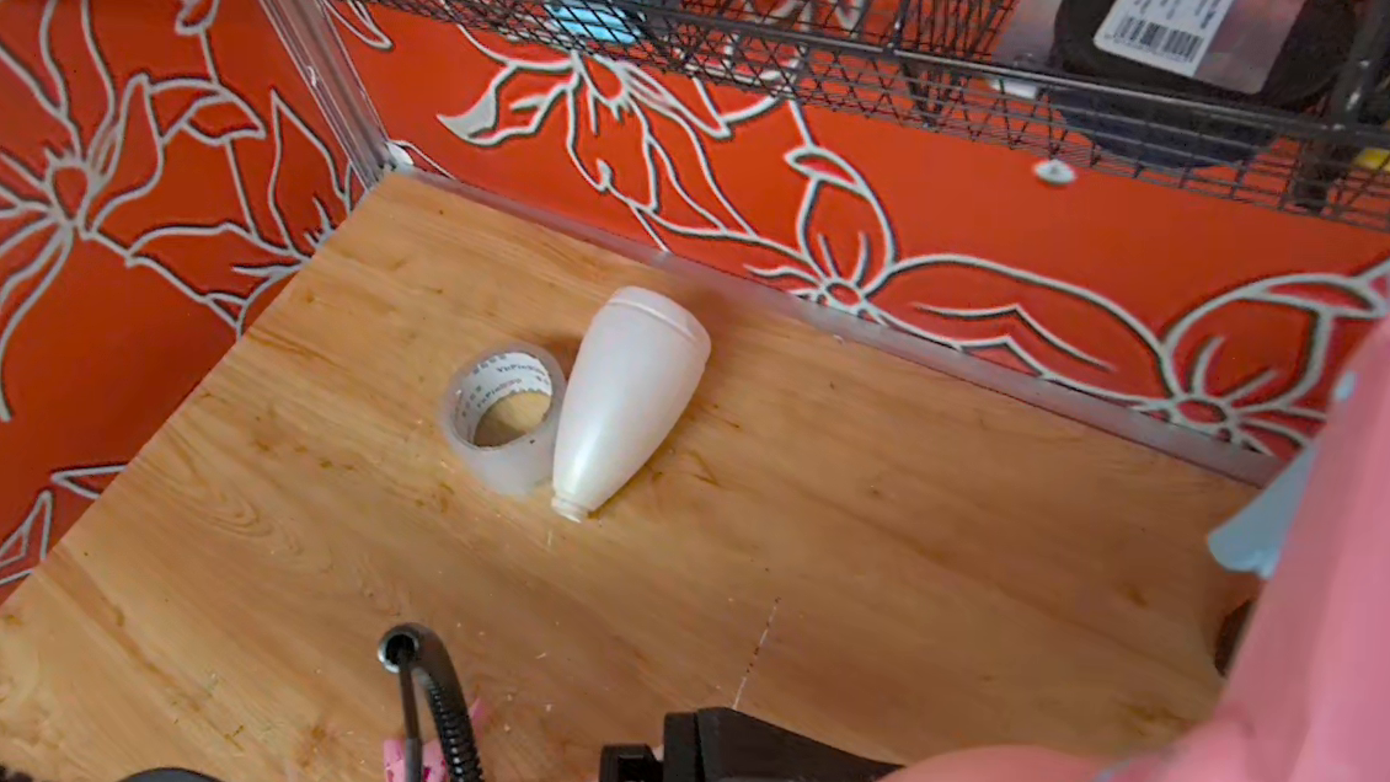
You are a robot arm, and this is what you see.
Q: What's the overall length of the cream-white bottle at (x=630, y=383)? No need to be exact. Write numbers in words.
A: six inches
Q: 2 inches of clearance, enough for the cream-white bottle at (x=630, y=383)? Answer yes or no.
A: no
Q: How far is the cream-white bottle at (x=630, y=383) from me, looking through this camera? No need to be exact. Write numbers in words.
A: twenty-one inches
